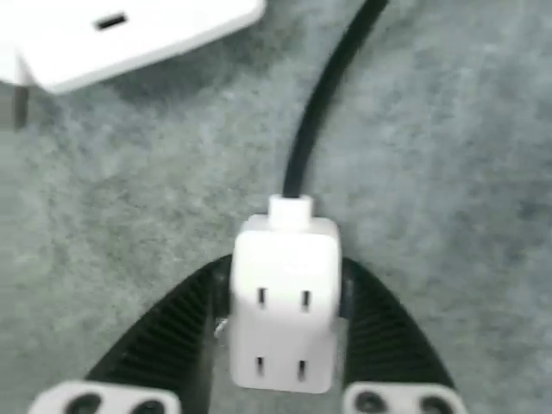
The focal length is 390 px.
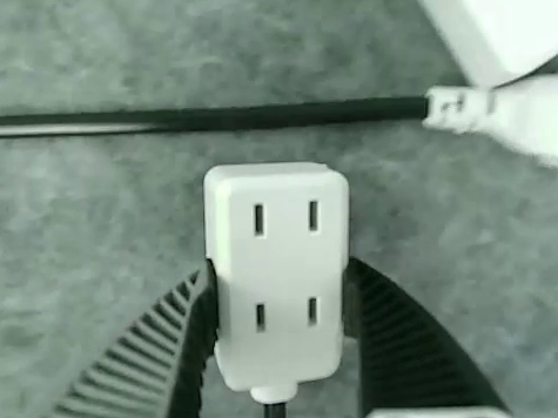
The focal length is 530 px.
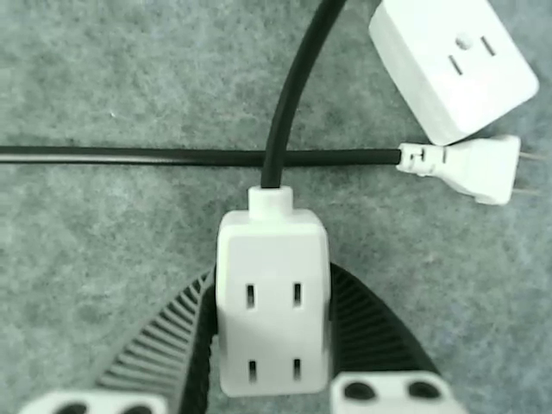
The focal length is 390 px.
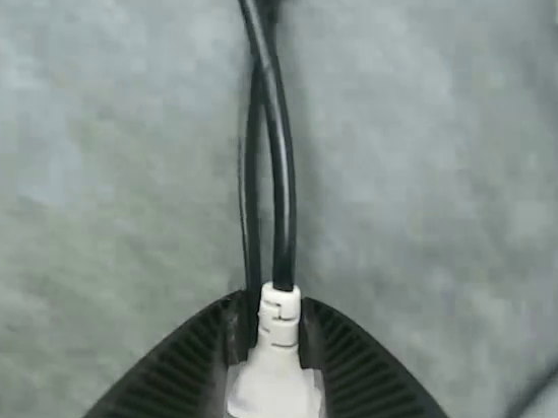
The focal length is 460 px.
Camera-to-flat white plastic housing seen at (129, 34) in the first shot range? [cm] about 7.6 centimeters
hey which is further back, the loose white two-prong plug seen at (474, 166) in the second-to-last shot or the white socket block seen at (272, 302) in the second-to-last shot the loose white two-prong plug
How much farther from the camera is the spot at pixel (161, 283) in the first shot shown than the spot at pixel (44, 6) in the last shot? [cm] 2.9 centimeters
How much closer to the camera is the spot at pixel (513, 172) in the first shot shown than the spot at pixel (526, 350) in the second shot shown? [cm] 4.0 centimeters
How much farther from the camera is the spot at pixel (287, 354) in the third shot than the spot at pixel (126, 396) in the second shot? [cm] 2.1 centimeters
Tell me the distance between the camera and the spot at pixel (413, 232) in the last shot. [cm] about 13.0 centimeters
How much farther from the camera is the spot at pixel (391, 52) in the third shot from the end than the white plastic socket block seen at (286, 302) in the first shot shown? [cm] 2.1 centimeters
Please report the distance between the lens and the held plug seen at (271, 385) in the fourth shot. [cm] about 12.5 centimeters
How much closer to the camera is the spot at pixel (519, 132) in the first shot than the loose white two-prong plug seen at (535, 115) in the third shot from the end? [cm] 2.1 centimeters
